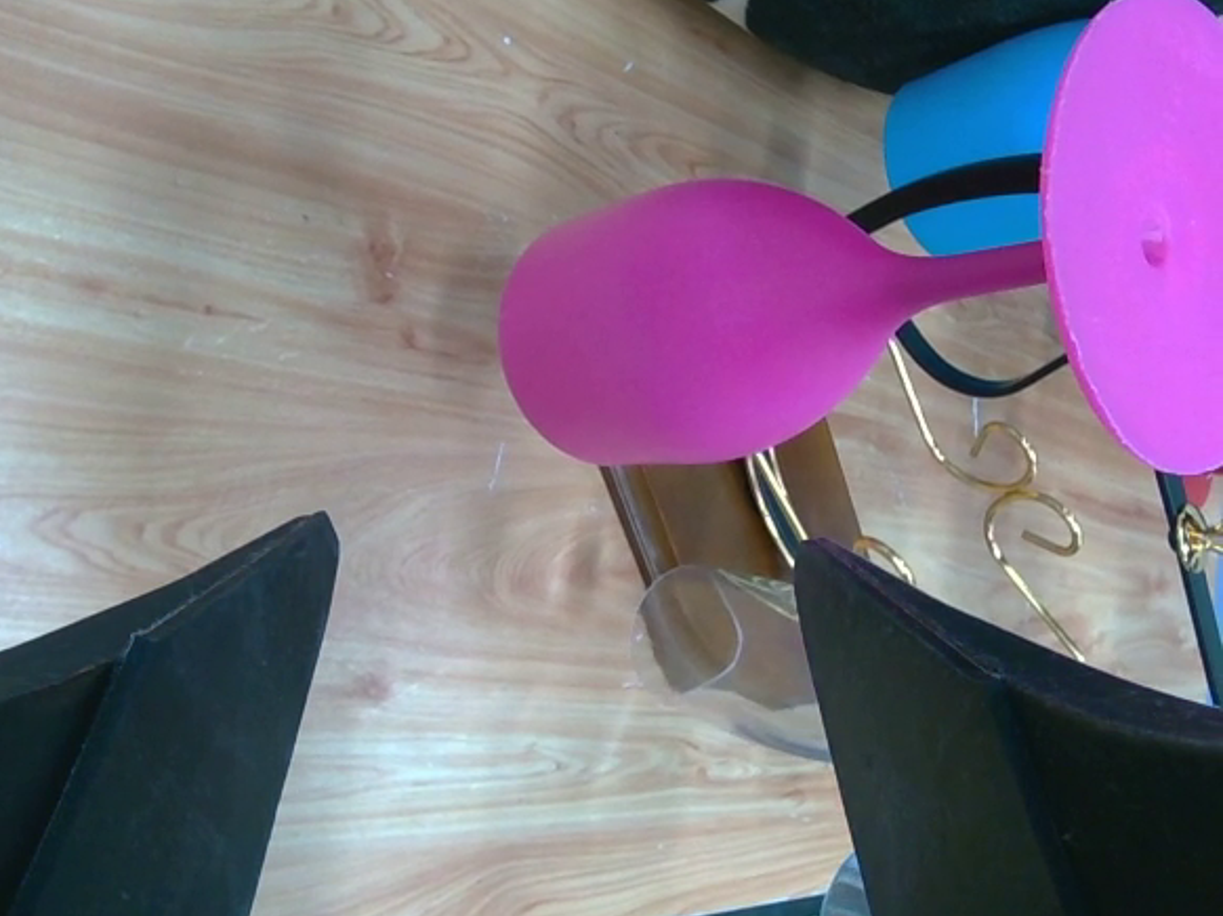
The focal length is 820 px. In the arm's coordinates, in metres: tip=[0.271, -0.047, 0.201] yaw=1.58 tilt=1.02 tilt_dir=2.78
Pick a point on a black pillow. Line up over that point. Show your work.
Black pillow: at (879, 5)
Going straight down, the gripper lands at: (310, 500)
Offset right in the picture: about 0.185 m
Offset up in the picture: about 0.198 m
Picture right, in the arm's axes = (cos(yaw), sin(yaw)) = (cos(1.58), sin(1.58)) = (-0.009, 1.000)
Picture up, in the arm's axes = (-sin(yaw), cos(yaw)) = (-1.000, -0.009)
Move = offset right * picture right + offset up * picture up = 0.185 * (-0.009, 1.000) + 0.198 * (-1.000, -0.009) = (-0.200, 0.183) m
Target = tip + move = (0.271, -0.047) + (-0.200, 0.183) = (0.071, 0.136) m
Length of the move = sqrt((-0.200)^2 + 0.183^2) = 0.271 m
Lined up before moving (within 0.02 m)? 0.271 >= 0.02, so no
